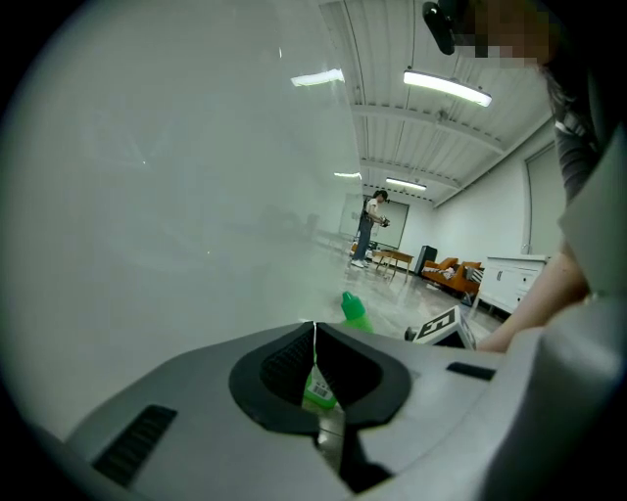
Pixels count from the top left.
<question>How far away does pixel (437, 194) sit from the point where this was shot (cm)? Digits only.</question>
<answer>410.9</answer>
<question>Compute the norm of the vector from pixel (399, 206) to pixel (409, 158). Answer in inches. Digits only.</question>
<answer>99.9</answer>
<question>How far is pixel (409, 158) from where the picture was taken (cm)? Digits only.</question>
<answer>304.4</answer>
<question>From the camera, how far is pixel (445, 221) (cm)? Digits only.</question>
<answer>409.7</answer>
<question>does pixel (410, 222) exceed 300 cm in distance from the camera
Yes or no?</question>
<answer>Yes.</answer>
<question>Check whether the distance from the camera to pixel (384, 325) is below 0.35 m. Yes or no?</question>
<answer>No.</answer>
